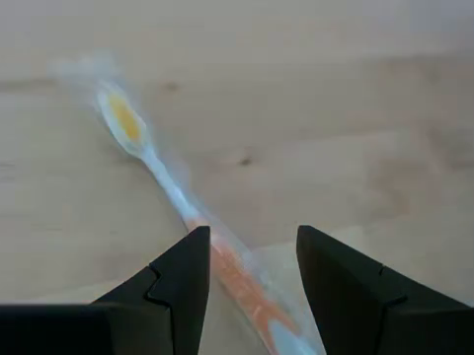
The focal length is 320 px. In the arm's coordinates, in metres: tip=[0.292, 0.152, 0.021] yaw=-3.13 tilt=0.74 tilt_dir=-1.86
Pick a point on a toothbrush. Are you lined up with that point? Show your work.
Toothbrush: pixel (272, 320)
Spot straight below the gripper: (228, 248)
Gap right in the picture: about 0.019 m
Gap up in the picture: about -0.029 m
Picture right, in the arm's axes = (cos(yaw), sin(yaw)) = (cos(-3.13), sin(-3.13)) = (-1.000, -0.012)
Picture up, in the arm's axes = (-sin(yaw), cos(yaw)) = (0.012, -1.000)
Move = gap right * picture right + gap up * picture up = 0.019 * (-1.000, -0.012) + (-0.029) * (0.012, -1.000) = (-0.019, 0.029) m
New position = tip + move = (0.292, 0.152) + (-0.019, 0.029) = (0.273, 0.181) m
Length of the move = sqrt((-0.019)^2 + 0.029^2) = 0.035 m
Lined up (within 0.02 m)? 0.035 >= 0.02, so no
